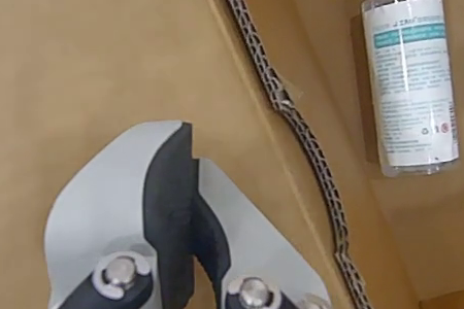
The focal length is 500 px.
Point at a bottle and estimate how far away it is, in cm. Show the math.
Location: (402, 14)
Edges: (366, 42), (445, 34)
Size in pixels = sqrt((445 - 366)^2 + (42 - 34)^2) = 79 px
True size ≈ 3.8 cm
Depth = focal length * true size / size in pixels = 500 * 3.8 / 79 = 24.1 cm
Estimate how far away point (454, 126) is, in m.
0.250
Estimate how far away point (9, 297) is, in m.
0.159
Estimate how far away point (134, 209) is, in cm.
10.4
